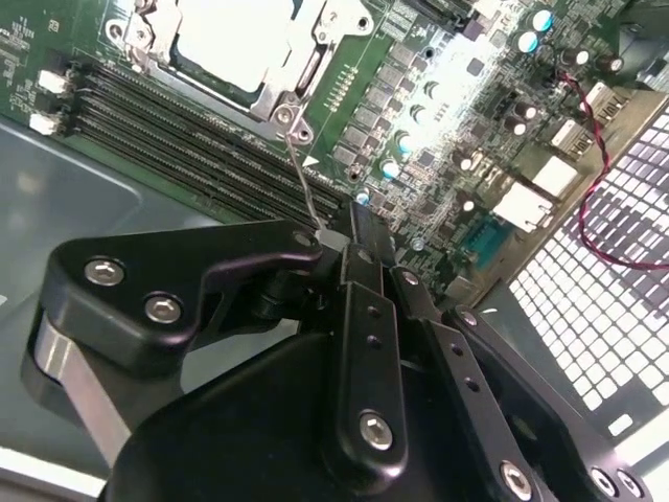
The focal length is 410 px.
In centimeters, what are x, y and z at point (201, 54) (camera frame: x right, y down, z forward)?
(-5.9, -8.6, 18.3)

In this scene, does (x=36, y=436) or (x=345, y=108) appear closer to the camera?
(x=36, y=436)

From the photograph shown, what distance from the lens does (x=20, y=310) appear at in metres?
0.127

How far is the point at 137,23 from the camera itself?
0.180 meters

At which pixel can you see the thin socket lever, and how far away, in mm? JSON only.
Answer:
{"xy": [304, 183], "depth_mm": 216}

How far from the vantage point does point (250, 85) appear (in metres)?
0.189

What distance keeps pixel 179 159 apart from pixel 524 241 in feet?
0.584

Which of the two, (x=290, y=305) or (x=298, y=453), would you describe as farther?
(x=290, y=305)

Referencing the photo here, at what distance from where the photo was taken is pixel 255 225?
0.348ft

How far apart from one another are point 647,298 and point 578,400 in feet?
0.135

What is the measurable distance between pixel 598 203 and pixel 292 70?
0.144 meters

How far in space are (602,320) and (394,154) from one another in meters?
0.117

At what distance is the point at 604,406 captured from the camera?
0.133 meters

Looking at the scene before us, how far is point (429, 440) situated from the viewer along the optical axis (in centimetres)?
7.4

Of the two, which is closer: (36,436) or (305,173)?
(36,436)

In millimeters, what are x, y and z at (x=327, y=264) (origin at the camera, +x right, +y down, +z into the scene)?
(-2, 4, 118)

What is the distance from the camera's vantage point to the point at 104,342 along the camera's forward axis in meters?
0.067

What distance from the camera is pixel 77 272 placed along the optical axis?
0.068m
